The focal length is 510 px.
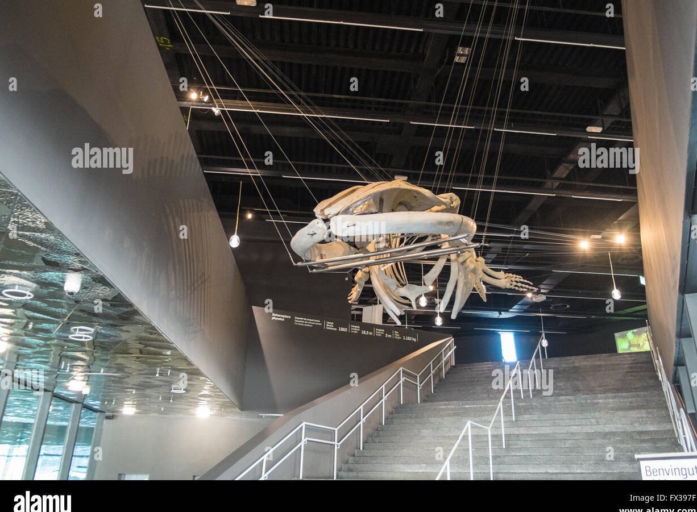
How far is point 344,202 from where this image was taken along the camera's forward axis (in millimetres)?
5125

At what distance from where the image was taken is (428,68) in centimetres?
753

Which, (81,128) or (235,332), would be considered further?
(235,332)

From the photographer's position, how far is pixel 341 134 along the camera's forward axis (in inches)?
375

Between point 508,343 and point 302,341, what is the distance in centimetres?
1640

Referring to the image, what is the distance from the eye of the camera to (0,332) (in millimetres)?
5231

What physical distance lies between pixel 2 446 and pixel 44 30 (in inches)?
298

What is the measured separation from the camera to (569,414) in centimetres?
766

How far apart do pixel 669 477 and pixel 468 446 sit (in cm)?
458

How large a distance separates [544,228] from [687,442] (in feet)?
26.1

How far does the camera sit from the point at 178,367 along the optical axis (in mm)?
6945

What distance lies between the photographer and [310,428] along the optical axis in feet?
23.2

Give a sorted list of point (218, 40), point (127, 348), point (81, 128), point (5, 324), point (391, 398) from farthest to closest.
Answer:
point (391, 398) → point (218, 40) → point (127, 348) → point (5, 324) → point (81, 128)

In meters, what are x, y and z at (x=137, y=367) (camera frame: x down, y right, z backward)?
(1.53, -2.88, -6.99)

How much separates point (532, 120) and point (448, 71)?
2124 millimetres

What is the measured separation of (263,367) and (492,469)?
607cm

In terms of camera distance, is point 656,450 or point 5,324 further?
point 656,450

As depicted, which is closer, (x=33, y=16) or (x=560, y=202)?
(x=33, y=16)

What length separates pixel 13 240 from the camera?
328cm

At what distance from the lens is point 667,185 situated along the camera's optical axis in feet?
14.2

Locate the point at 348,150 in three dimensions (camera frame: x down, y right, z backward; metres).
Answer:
(-2.10, 0.00, -10.12)

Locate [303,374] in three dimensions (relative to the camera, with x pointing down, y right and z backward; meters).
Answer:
(2.66, -1.00, -11.37)

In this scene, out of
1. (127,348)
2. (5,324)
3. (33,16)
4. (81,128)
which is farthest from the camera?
(127,348)
